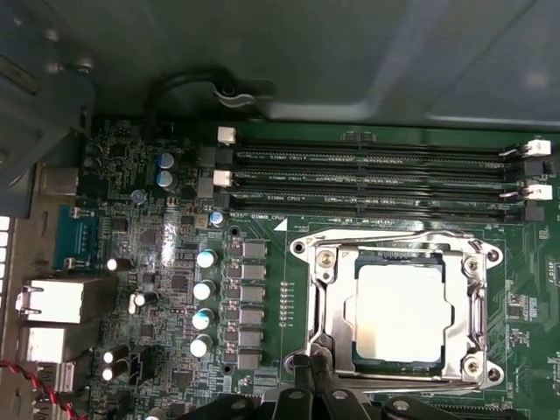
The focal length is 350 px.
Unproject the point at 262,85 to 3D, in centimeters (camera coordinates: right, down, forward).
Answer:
(-0.8, -5.6, 14.9)

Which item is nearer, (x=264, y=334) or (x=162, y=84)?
(x=162, y=84)

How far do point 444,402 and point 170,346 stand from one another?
0.437 ft

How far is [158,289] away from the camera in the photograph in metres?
0.17

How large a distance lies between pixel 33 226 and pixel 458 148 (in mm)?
199

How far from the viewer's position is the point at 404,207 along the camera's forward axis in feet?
0.55

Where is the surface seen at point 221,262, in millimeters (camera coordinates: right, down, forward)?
(-29, 23, 170)

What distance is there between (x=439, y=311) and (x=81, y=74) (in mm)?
180

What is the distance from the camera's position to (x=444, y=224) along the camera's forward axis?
0.17 metres

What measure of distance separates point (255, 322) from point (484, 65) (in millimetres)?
138

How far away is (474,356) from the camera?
15.8 centimetres

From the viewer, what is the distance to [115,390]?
0.16m

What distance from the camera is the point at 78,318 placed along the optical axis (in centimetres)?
14.1

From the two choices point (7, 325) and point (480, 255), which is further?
point (480, 255)

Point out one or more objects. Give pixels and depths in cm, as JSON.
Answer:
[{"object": "thin lever", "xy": [385, 238], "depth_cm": 16.5}, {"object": "green board", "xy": [150, 290], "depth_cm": 16.9}, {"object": "cover", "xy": [477, 306], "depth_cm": 15.9}]

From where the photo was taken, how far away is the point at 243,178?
0.17 metres

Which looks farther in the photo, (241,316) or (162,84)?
(241,316)

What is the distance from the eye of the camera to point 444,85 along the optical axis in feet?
0.45
